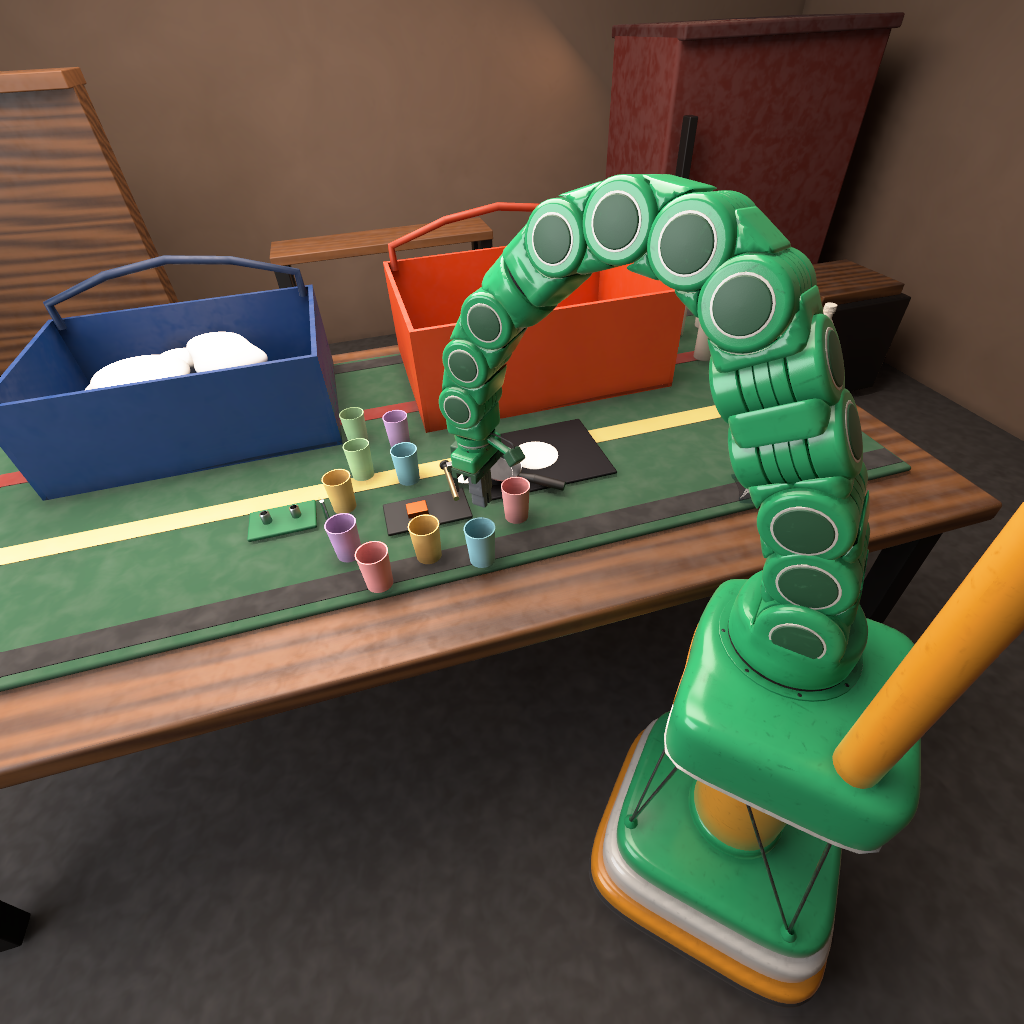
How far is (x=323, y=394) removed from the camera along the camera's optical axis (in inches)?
51.50

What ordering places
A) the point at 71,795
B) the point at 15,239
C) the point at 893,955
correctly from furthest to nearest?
the point at 15,239 > the point at 71,795 > the point at 893,955

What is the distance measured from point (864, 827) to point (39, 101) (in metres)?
2.976

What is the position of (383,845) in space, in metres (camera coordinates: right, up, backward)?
(-0.326, -0.847, -1.410)

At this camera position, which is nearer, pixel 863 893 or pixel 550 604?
pixel 550 604

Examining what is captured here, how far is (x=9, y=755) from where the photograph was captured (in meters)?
0.842

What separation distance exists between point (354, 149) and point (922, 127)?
287.7cm

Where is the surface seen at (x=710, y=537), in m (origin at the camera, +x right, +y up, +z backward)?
(0.405, -0.052, -1.133)

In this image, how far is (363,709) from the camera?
66.59 inches

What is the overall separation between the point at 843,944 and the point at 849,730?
0.966 metres

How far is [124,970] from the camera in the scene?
1241 millimetres

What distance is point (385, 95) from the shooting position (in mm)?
2908

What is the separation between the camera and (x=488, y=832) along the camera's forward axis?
56.03 inches

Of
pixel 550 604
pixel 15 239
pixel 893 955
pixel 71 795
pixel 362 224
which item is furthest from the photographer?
pixel 362 224

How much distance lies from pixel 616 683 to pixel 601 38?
11.045 ft

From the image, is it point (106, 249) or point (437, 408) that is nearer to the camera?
point (437, 408)

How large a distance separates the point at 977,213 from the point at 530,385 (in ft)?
8.535

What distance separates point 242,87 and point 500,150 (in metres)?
1.350

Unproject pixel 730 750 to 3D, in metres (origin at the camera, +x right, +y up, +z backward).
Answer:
(0.278, -0.304, -0.707)

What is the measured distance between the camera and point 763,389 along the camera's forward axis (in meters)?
0.567

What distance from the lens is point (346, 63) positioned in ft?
9.134

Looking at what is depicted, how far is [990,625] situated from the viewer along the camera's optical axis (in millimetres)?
452

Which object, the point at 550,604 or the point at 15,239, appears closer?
the point at 550,604
